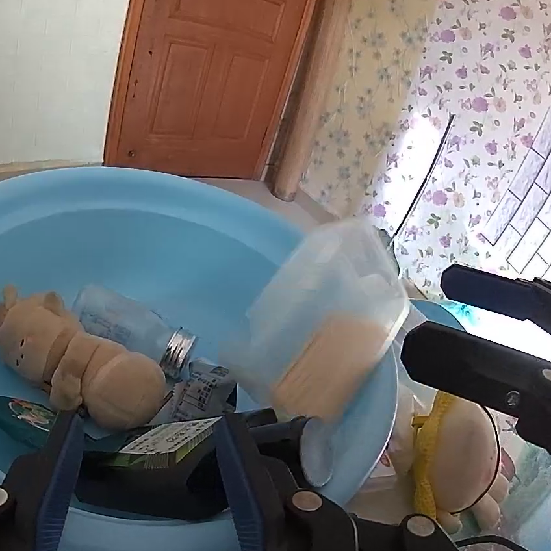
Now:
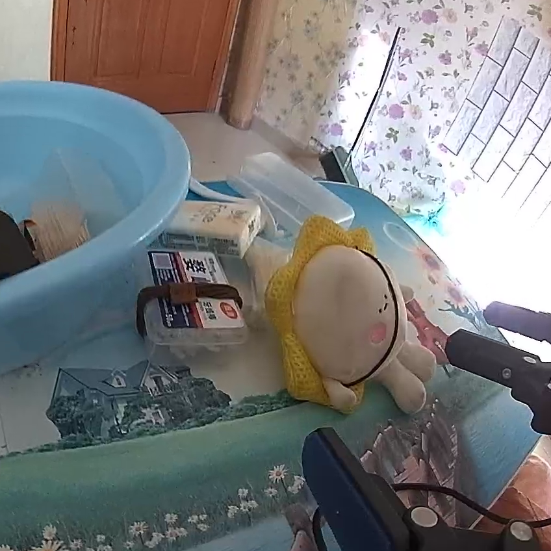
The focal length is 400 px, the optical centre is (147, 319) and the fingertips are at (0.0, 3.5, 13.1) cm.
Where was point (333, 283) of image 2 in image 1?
[464, 437]
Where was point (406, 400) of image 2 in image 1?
[486, 520]
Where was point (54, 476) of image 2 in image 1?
out of view
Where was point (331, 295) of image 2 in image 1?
[462, 448]
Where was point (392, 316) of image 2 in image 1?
[495, 461]
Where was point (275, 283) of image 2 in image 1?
[426, 438]
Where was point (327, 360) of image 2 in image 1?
[446, 497]
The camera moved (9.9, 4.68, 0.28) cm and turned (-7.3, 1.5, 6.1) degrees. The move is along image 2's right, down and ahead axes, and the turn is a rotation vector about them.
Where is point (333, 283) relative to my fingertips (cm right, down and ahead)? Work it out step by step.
Match in image 1: (464, 437)
Lens distortion: too large to triangulate
Depth by eye ≈ 18.8 cm
Right of the camera ≈ 9.4 cm
Down from the camera ≈ -1.8 cm
From the fingertips = (right, down, depth) - fingertips = (9.4, -1.8, 18.8) - (0.0, 3.5, 13.1) = (9.4, -5.3, 5.7) cm
If I closed now, would that point be between the fingertips? no
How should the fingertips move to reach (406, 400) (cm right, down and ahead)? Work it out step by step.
Match in image 1: (486, 520)
Lens distortion: too large to triangulate
Depth by eye ≈ 20.4 cm
Right of the camera ≈ 15.8 cm
Down from the camera ≈ 5.0 cm
From the fingertips = (right, down, depth) - fingertips = (15.8, 5.0, 20.4) - (0.0, 3.5, 13.1) = (15.8, 1.5, 7.3) cm
If I closed now, would that point be between the fingertips? no
